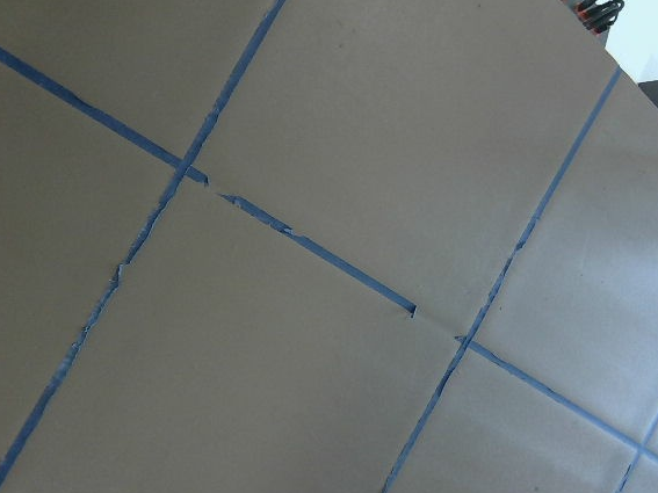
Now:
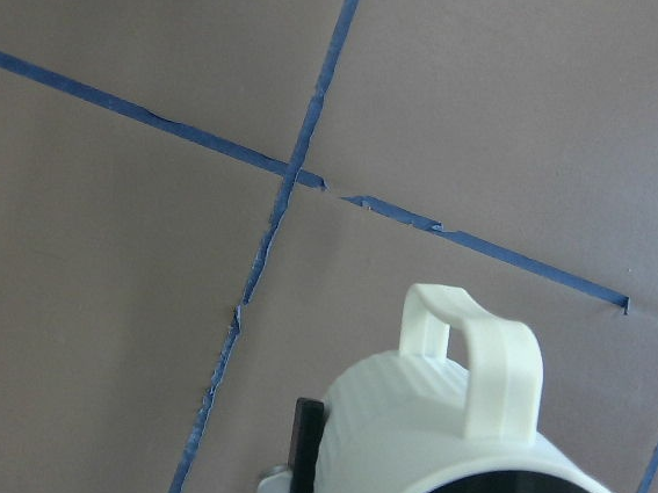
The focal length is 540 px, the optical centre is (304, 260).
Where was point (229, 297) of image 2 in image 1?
[114, 256]
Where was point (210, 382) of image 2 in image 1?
[86, 322]
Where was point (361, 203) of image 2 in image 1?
[234, 201]
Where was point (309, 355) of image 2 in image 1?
[172, 313]
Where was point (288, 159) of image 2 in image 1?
[182, 156]
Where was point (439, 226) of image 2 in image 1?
[289, 230]
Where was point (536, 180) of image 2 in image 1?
[365, 209]
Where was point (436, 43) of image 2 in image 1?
[310, 93]
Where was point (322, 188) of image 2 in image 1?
[205, 184]
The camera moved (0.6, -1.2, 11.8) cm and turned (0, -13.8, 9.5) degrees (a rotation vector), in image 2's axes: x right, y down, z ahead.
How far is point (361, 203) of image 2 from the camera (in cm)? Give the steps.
In image 1: (234, 201)
Lens distortion: small
Without the rotation = (234, 201) rotated by (0, 13.8, -9.5) degrees = (355, 203)
Disparity in x = 355 - 361 = -6 px, too small to triangulate
Depth ≈ 40.6 cm
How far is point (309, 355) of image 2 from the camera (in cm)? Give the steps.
In image 1: (172, 313)
Lens distortion: small
Without the rotation = (172, 313) rotated by (0, 13.8, -9.5) degrees = (314, 321)
Disparity in y = 321 - 355 = -34 px
Pixels from centre = 321 - 260 = 61 px
Depth = (focal length · move down - pixels from centre · move ahead) / disparity = (540 · (-1.2) - 61 · 11.8) / (-34) = (-648 - 719.8) / (-34) = -1367.8 / (-34) = 40.2 cm
